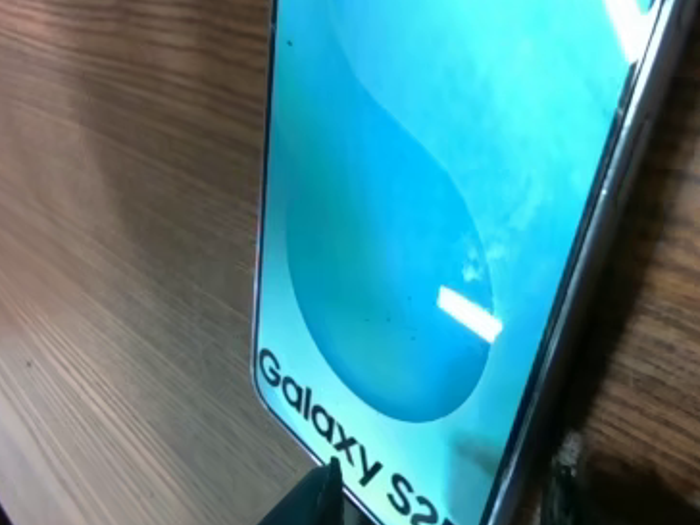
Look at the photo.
<question>find the forward offset of the phone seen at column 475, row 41 from the fingertips along the gripper's pointing direction
Answer in centimeters. Return JSON.</question>
<answer>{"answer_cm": 0.7}</answer>
<question>Find the left/right offset of the phone relative to the tips of the gripper. Answer in centimeters. Return JSON. Positive means right.</question>
<answer>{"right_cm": 0.4}</answer>
